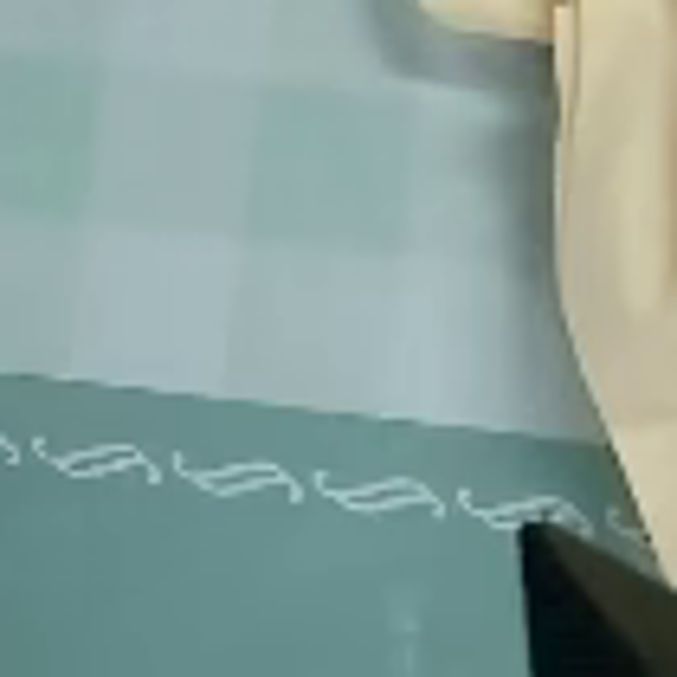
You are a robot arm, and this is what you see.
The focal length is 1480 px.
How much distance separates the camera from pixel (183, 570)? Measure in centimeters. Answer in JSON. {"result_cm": 37.1}
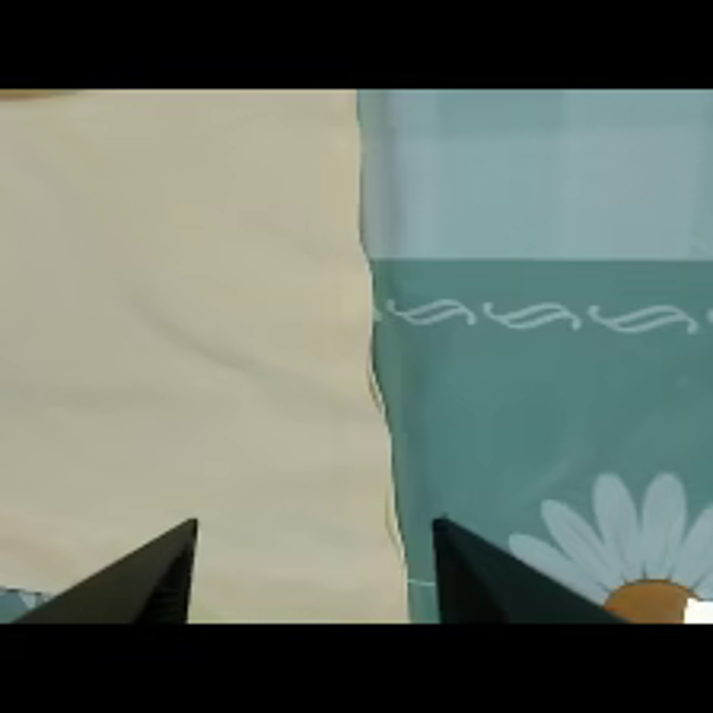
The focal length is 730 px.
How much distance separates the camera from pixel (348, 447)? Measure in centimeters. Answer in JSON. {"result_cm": 31.1}
